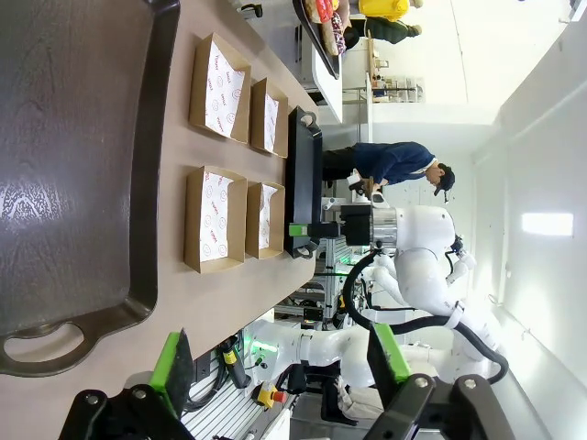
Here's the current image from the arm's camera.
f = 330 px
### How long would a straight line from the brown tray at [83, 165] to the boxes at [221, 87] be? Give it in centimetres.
about 29.5 cm

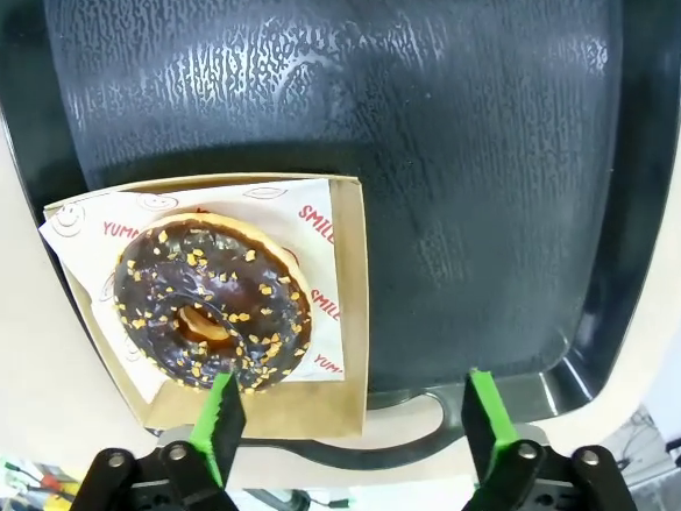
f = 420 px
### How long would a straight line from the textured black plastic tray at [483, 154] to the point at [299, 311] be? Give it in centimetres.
about 10.0 cm

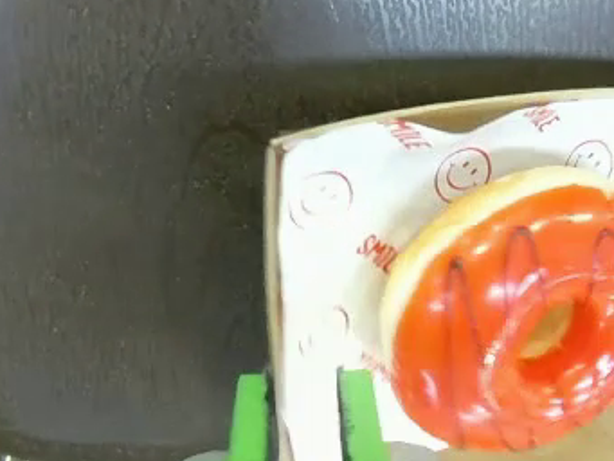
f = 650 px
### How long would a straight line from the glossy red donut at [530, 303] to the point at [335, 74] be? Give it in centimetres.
about 8.2 cm

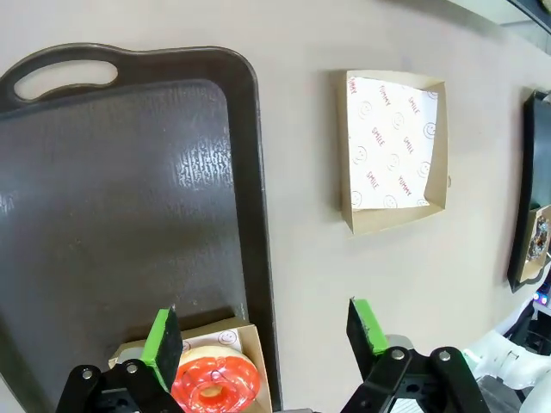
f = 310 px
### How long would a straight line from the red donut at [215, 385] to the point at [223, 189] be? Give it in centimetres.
about 17.8 cm

